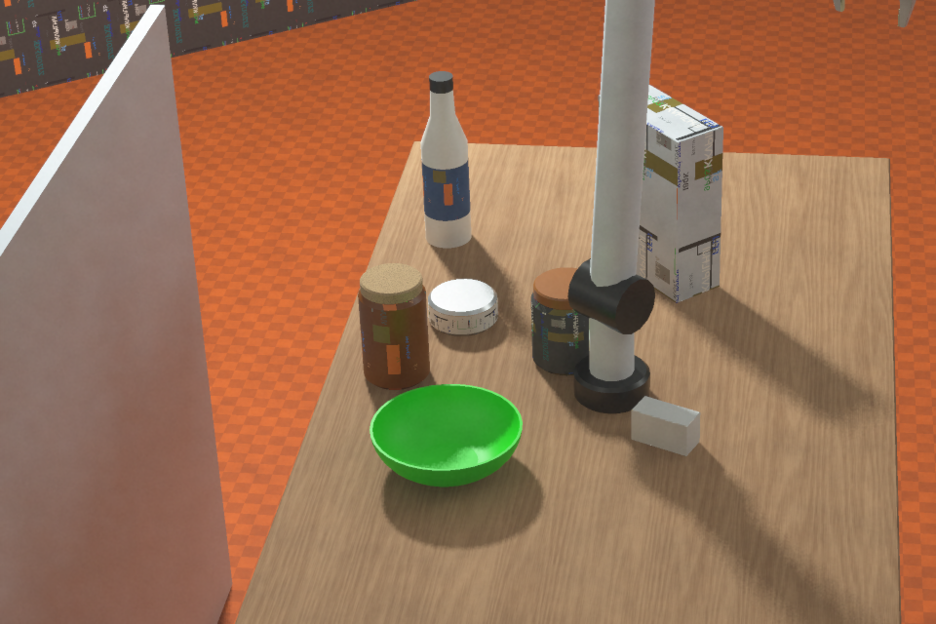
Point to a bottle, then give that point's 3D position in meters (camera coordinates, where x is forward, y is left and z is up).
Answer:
(445, 169), at (2.812, 0.029, 0.181)

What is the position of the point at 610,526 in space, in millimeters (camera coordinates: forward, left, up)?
(2350, -152, -228)

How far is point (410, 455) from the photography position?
8.093 ft

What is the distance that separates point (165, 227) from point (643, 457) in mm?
975

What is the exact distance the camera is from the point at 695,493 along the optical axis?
2.395 metres

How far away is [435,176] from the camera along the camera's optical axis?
9.253 ft

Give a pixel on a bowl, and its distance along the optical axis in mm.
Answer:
(446, 434), 2498 mm

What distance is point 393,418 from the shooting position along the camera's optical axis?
248.4cm

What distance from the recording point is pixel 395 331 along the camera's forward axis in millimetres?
2541

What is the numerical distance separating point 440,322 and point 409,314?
0.151m

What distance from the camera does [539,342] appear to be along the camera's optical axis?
102.02 inches

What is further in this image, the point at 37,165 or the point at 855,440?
the point at 37,165

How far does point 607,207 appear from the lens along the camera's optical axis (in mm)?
2420

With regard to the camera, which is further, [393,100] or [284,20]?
[284,20]

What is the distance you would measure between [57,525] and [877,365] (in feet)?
3.343

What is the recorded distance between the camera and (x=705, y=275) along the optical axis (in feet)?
8.989

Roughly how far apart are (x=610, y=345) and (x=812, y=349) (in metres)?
0.281

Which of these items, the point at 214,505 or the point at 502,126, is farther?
the point at 502,126

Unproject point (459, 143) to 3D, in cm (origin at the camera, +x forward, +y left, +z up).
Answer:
(280.6, 1.0, 21.3)
